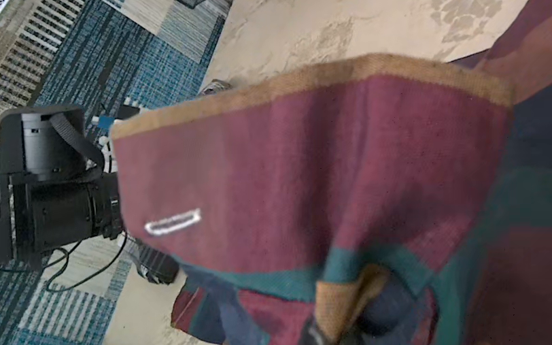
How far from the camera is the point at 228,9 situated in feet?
3.502

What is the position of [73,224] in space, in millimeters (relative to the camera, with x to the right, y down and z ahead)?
(-182, 39, 458)

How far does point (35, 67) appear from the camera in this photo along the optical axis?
0.840 metres

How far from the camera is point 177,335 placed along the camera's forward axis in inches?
25.56

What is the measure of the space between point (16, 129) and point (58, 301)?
20.13 inches

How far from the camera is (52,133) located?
0.431m

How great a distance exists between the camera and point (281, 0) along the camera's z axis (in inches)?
31.82

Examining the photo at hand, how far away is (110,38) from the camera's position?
918mm

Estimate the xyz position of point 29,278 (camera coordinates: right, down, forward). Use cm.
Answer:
(-39.3, 15.0, 83.6)

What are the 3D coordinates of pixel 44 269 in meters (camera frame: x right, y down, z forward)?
(-0.378, 0.140, 0.851)

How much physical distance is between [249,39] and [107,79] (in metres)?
0.289

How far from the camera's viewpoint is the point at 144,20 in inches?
37.92

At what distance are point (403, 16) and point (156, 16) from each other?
2.063 feet

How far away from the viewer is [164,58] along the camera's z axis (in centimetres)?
98.7

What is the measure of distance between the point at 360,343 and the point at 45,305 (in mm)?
869

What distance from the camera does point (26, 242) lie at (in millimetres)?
440
